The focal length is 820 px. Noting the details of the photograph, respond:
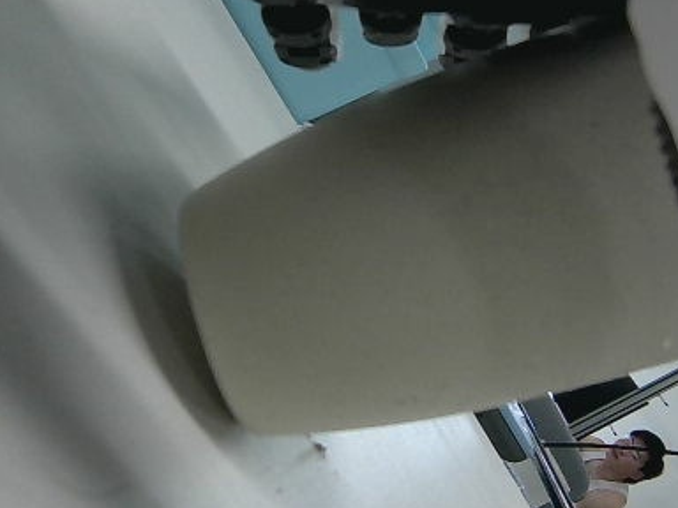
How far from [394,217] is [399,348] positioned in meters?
0.02

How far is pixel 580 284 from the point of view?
0.400ft

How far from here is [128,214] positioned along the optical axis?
0.582ft

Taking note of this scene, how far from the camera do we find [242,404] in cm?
15.6

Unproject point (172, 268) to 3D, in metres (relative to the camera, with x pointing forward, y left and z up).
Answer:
(0.186, 0.037, -0.003)

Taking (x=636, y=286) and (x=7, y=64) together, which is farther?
(x=7, y=64)

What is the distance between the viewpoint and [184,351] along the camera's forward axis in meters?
0.17

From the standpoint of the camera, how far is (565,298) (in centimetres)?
12.3

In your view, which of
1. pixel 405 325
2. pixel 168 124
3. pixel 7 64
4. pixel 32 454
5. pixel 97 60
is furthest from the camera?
pixel 168 124

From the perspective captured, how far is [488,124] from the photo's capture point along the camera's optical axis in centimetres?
12.3

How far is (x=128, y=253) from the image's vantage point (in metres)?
0.17

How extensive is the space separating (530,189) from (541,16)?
0.03 m

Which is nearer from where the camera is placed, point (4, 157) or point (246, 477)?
point (4, 157)

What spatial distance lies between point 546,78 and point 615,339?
4.2 cm

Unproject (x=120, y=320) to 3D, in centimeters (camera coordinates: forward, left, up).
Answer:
(15.0, 3.9, -1.2)

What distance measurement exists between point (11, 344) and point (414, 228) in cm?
6.0

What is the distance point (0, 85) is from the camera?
151mm

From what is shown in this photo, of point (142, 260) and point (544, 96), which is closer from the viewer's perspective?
point (544, 96)

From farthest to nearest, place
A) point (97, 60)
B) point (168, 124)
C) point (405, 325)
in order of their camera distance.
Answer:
1. point (168, 124)
2. point (97, 60)
3. point (405, 325)

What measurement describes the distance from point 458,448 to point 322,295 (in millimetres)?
333

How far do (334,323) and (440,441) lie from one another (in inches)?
11.43

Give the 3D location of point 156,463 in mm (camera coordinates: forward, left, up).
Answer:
(136, 30, -34)

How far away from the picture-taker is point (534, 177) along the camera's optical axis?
12.0cm
